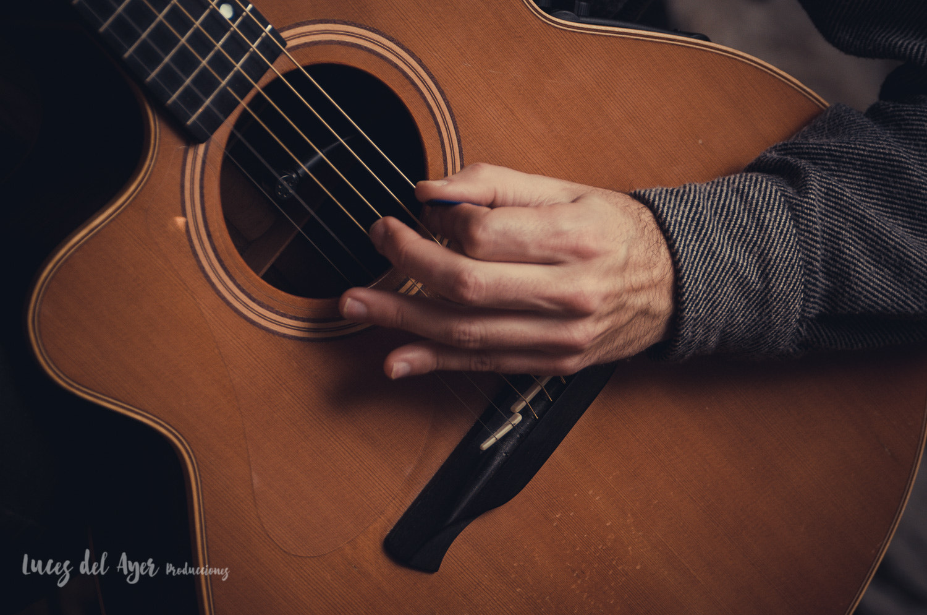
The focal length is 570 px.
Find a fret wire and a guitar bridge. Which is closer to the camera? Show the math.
Fret wire: at (224, 81), depth ≈ 21.8 cm
Guitar bridge: at (491, 464), depth ≈ 24.9 cm
Comparison: 21.8 < 24.9
Closer to the camera: fret wire
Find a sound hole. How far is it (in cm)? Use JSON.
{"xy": [319, 179], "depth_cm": 28.7}
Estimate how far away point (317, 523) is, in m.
0.237
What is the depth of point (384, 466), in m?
0.244
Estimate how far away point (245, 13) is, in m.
0.219
